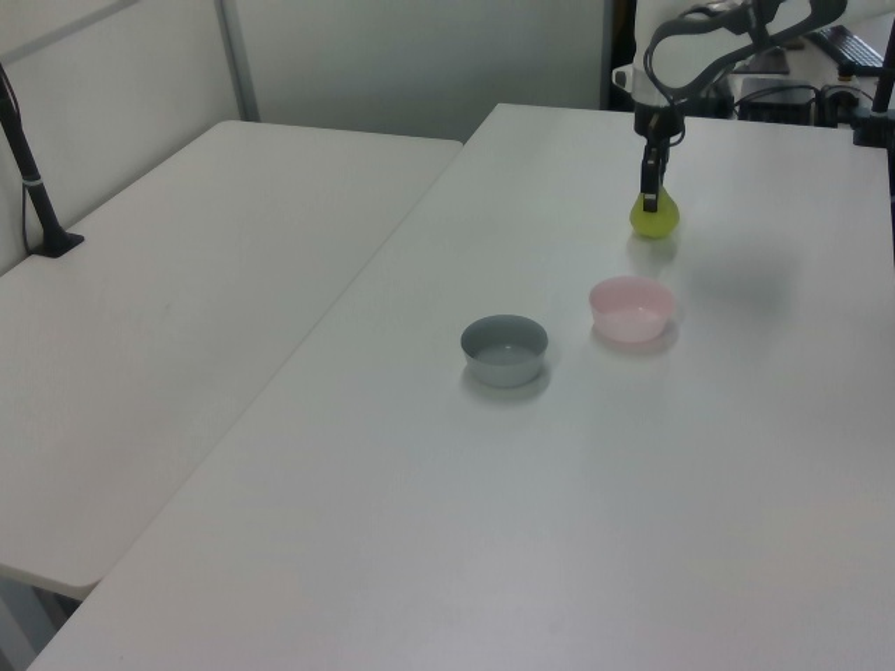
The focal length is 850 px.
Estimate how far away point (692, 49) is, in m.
1.072
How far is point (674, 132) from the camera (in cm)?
128.0
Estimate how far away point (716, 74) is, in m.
1.087
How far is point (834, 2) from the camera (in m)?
0.964
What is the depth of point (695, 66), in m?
1.080
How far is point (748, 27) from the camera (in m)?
1.024
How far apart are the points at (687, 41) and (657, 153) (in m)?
0.238
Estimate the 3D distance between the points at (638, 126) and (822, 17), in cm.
34.8
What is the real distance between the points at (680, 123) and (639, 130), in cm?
6.0
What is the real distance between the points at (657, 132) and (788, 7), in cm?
30.7
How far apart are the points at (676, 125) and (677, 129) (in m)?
0.008
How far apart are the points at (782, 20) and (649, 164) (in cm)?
31.5
